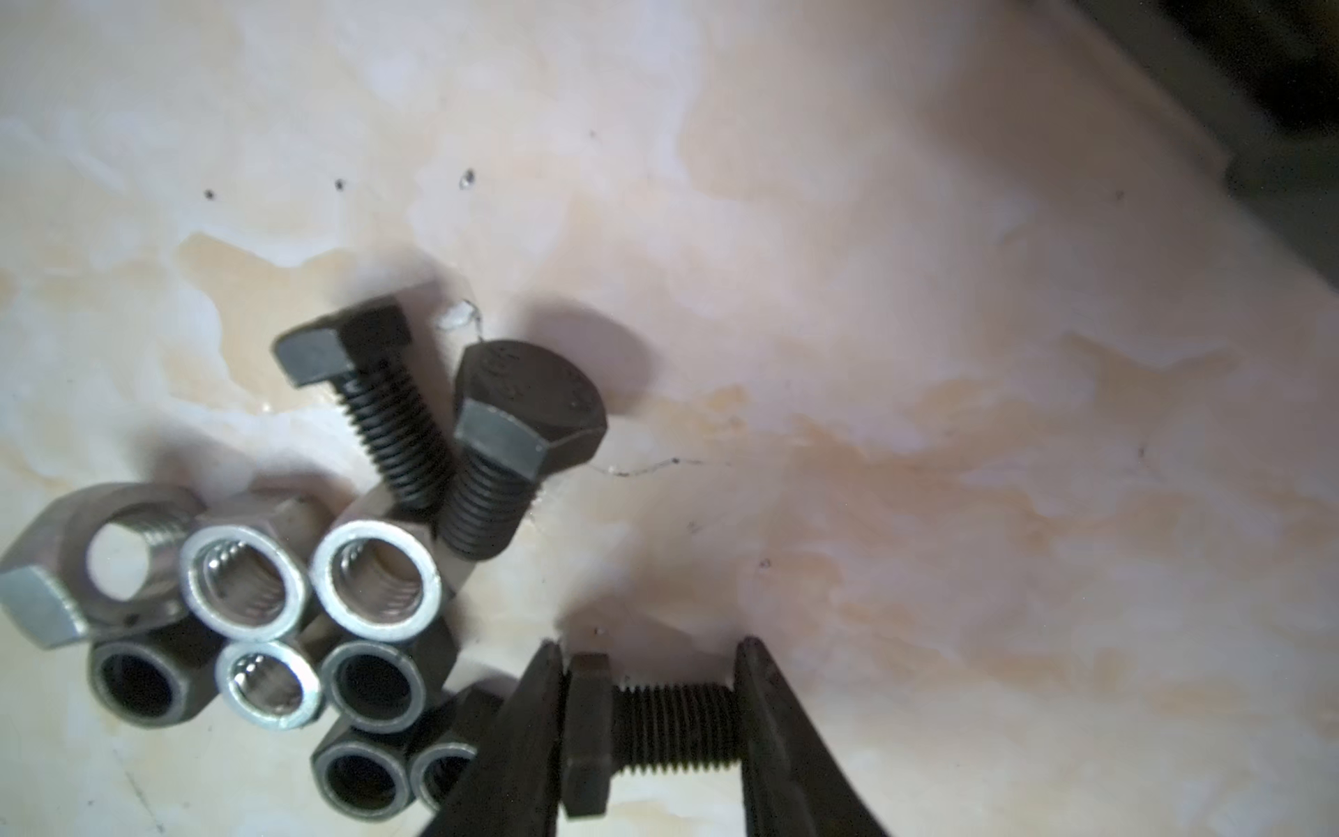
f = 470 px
<question>If the camera pans steadily, which direction, right or left, keeps the black screw seen at [346, 347] in view the longest?</question>
<answer>left</answer>
<question>If the silver nut seen at [248, 547] gets towed away from the middle of the image, which side goes last, right or left?</question>
<answer>right</answer>
<question>If the photo is revealed on screen with an upward wipe, which of the silver nut seen at [248, 547] or the black screw seen at [346, 347] shows up first?</question>
<answer>the silver nut</answer>
<question>To bring the black screw seen at [346, 347] to the middle of the view, should the viewport pan right or left?</question>
<answer>left</answer>
<question>Using the usual image convention with the origin at the top-left corner, which has a greater row index: the black screw seen at [346, 347] or the silver nut seen at [248, 547]?</question>
<answer>the silver nut</answer>
